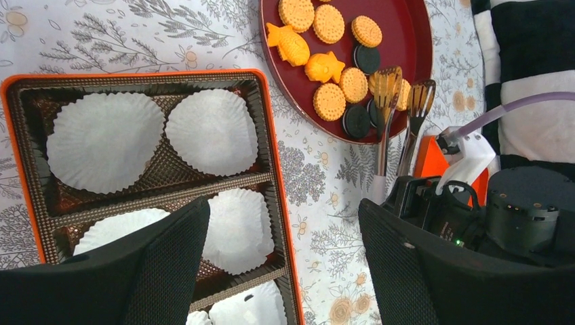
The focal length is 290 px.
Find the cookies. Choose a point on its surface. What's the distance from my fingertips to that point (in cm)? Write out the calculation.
Where the fingertips would meet: at (284, 202), depth ~ 14.9 cm
Cookies: at (329, 102), depth ~ 37.8 cm
Forward = object depth - fingertip depth = 37.8 - 14.9 = 22.9 cm
Right of the fingertips ~ 5.5 cm
Down from the fingertips ~ -10.1 cm
Total distance = sqrt(forward**2 + right**2 + down**2) = sqrt(22.9**2 + 5.5**2 + (-10.1)**2) = 25.6 cm
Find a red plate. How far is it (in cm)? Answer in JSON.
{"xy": [403, 40], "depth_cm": 46.5}
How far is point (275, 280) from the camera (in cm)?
34.0
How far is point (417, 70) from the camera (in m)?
0.47
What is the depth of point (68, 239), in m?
0.24
